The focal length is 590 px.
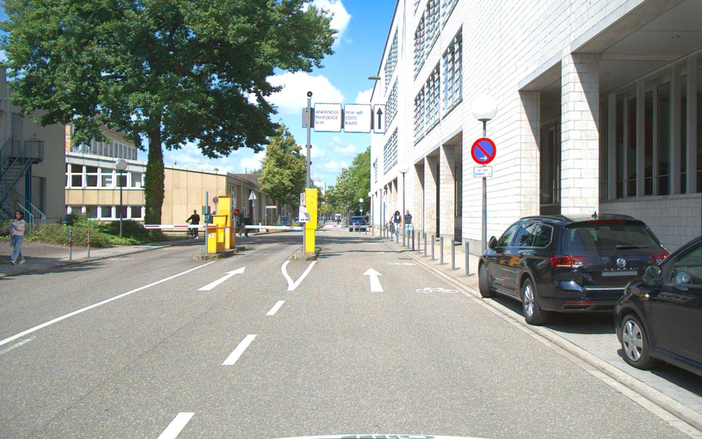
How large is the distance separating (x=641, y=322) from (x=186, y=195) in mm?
47029

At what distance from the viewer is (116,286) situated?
12850 mm

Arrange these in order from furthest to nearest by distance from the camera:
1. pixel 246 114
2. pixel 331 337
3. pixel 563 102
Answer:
pixel 246 114 → pixel 563 102 → pixel 331 337

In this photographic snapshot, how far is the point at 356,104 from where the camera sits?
2258 centimetres

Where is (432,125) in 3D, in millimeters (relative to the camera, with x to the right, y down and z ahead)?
(4212, -4794, 32790)

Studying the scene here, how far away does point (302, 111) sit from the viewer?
22542 millimetres

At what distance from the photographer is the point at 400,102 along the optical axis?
4919cm

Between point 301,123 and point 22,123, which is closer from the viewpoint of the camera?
point 301,123

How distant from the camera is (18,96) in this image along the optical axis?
103 ft

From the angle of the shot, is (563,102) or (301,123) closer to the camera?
(563,102)

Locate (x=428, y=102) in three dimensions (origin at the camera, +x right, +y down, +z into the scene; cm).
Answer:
(420, -630, 3443)

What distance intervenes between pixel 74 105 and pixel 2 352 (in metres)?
25.0

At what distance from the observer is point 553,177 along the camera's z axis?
2378 cm

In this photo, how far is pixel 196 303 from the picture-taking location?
10087 millimetres

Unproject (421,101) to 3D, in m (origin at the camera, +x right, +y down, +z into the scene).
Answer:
(3.97, -6.77, 36.56)

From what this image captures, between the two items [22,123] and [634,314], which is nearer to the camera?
[634,314]

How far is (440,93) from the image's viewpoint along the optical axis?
2952cm

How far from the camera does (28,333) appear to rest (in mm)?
7583

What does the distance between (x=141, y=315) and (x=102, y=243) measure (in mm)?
18398

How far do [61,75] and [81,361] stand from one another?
2264cm

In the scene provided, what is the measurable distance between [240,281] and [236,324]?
18.0 ft

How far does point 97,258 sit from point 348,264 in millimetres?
9219

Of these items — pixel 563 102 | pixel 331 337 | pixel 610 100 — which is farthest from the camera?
pixel 610 100
